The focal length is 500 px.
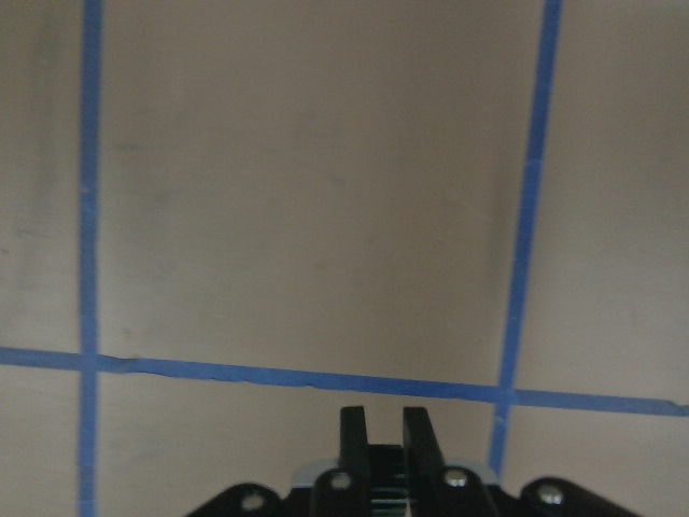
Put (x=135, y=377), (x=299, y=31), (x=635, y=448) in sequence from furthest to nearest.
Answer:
(x=635, y=448)
(x=135, y=377)
(x=299, y=31)

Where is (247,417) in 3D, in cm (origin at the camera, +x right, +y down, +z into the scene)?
(-6.0, 9.4, 28.8)

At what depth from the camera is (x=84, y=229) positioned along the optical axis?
10.53 inches

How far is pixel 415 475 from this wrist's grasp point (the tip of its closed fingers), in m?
0.037

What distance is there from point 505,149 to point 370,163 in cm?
7.5

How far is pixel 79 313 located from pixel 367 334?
0.526ft

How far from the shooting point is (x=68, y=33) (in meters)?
0.253

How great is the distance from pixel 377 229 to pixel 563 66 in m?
0.134

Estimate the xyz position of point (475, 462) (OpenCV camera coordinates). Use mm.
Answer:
(73, 122, 291)

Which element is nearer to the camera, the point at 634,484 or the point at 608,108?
the point at 608,108

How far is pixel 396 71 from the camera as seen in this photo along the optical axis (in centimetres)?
26.5

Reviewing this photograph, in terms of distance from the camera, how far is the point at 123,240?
0.884 ft

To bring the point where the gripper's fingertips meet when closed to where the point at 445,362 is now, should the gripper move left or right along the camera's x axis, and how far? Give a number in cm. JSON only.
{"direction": "right", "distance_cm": 4.4}

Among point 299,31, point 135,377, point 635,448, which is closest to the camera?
point 299,31

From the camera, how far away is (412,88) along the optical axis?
267 mm

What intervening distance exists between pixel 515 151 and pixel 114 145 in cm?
21.6

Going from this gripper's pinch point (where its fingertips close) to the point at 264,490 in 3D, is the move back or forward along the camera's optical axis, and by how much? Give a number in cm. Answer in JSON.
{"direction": "back", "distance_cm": 5.2}

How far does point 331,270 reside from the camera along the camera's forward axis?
0.279 meters

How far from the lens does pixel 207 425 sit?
287 mm

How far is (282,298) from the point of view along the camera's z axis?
0.279m

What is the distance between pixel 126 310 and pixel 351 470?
0.660 ft

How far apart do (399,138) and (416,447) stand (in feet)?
0.591

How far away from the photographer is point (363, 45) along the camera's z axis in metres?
0.262

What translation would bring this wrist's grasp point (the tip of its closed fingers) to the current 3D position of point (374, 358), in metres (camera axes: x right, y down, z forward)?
(0.003, -0.001, 0.128)

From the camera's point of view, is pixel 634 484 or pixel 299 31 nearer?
pixel 299 31

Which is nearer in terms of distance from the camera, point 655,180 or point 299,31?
point 299,31

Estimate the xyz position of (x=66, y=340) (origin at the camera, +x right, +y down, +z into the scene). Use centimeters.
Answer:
(-15.8, 4.8, 27.5)
